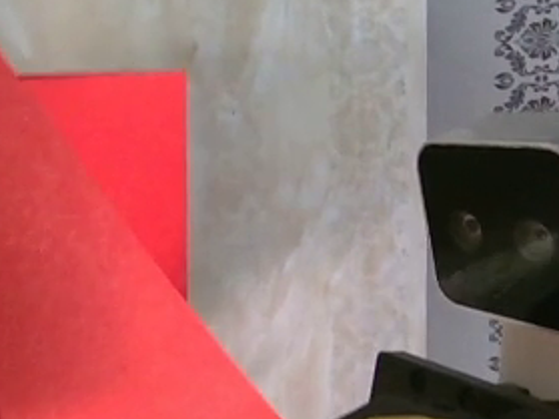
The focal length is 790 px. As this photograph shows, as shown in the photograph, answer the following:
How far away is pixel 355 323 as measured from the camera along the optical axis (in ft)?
1.437

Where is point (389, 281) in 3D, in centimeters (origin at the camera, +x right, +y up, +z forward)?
(6.9, -4.7, 51.3)

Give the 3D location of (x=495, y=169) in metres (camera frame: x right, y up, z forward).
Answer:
(0.042, 0.007, 0.165)

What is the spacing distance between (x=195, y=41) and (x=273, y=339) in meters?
0.128

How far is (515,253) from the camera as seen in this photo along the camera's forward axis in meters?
0.168

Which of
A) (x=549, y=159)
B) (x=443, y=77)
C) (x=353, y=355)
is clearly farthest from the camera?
(x=443, y=77)

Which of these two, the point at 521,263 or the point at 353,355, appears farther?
the point at 353,355

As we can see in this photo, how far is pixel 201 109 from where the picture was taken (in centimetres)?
26.2

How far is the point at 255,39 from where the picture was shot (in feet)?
1.000

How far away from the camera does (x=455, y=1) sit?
0.685 meters

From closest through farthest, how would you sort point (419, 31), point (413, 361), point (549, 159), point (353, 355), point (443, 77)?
point (549, 159) → point (413, 361) → point (353, 355) → point (419, 31) → point (443, 77)

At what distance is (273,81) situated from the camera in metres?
0.323

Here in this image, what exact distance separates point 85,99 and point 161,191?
0.045 meters

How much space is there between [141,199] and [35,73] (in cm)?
5.6

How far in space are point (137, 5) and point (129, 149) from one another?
40 millimetres

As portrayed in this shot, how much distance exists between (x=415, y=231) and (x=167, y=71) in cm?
37.0

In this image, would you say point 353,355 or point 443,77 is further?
point 443,77

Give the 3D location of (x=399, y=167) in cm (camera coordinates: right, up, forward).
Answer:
(7.6, 2.6, 53.0)

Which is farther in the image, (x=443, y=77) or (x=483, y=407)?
(x=443, y=77)

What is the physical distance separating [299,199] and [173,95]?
4.67 inches

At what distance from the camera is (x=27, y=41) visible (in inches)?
7.01

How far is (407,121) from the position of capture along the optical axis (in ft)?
1.815

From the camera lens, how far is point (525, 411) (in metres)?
0.165
